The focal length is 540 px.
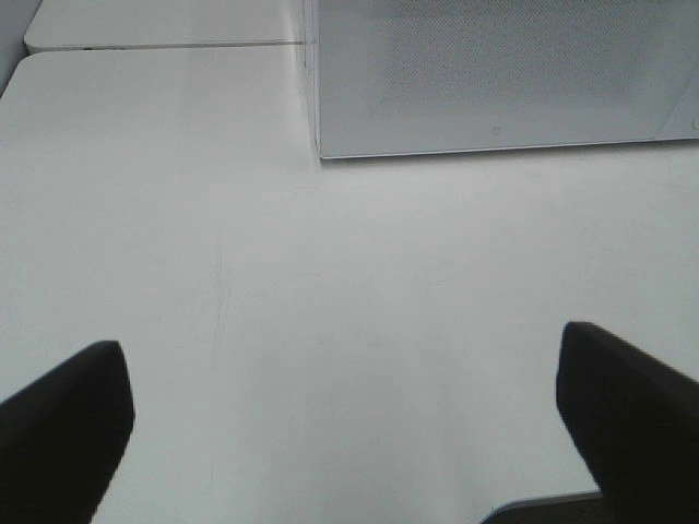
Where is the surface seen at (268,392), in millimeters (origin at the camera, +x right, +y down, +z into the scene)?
(-57, 111, 390)

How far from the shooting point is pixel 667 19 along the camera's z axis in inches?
18.26

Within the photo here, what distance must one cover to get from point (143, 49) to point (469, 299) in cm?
51.9

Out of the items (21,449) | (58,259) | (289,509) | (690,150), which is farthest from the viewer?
(690,150)

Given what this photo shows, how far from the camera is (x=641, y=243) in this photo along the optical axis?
0.491 meters

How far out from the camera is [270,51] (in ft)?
2.267

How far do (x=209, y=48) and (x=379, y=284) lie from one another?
16.62 inches

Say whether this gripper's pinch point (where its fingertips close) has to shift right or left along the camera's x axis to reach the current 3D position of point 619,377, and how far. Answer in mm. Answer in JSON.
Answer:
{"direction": "right", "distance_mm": 49}

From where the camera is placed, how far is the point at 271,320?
16.90 inches

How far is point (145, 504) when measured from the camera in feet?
1.115

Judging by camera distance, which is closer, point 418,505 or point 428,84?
point 418,505

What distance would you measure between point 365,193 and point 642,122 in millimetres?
292

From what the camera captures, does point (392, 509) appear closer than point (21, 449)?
No

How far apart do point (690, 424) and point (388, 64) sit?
0.421 metres

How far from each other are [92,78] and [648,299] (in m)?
0.632

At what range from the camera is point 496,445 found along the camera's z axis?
36.9 centimetres

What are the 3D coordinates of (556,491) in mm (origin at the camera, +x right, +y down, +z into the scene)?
(135, 164, 351)

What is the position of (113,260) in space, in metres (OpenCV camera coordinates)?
(-0.201, 0.019, 0.466)

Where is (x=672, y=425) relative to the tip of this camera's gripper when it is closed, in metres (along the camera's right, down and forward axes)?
(0.050, -0.003, -0.037)

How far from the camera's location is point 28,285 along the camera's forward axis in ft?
1.465

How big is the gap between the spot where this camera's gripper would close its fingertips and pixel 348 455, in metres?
0.267

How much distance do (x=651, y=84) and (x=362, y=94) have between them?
27.8 centimetres

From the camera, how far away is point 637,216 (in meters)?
0.513

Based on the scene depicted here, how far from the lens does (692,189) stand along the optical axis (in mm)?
539

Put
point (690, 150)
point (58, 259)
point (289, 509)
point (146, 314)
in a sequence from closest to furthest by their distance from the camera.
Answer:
point (289, 509) → point (146, 314) → point (58, 259) → point (690, 150)

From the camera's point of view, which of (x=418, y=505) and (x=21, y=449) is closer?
(x=21, y=449)

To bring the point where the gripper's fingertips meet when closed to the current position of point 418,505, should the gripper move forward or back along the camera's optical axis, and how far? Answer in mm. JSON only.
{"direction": "forward", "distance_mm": 222}
